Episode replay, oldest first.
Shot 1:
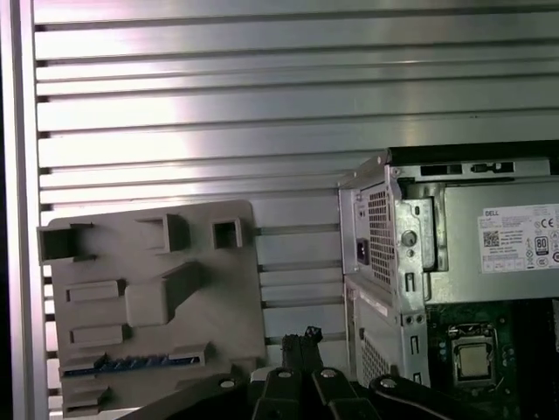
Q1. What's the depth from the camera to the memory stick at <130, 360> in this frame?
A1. 354 mm.

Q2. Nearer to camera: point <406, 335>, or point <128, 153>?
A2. Point <406, 335>.

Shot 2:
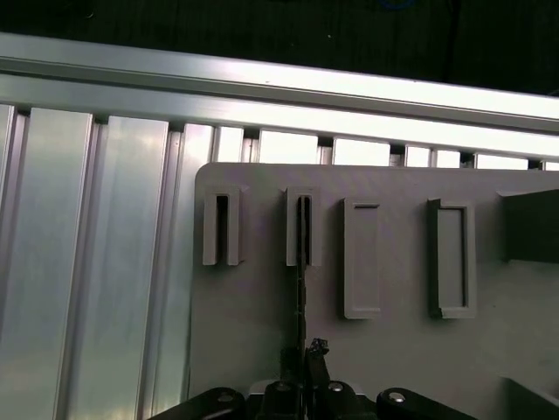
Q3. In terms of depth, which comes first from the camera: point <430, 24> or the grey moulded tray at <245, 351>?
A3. The grey moulded tray at <245, 351>.

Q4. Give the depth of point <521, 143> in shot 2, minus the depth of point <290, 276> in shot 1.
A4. -187 mm.

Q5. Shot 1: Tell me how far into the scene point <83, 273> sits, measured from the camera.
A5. 364 mm.

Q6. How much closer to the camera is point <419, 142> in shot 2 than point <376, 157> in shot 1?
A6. 50 mm.

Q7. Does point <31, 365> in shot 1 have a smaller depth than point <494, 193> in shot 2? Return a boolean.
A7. False

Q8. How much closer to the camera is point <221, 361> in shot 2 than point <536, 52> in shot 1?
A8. 213 mm.

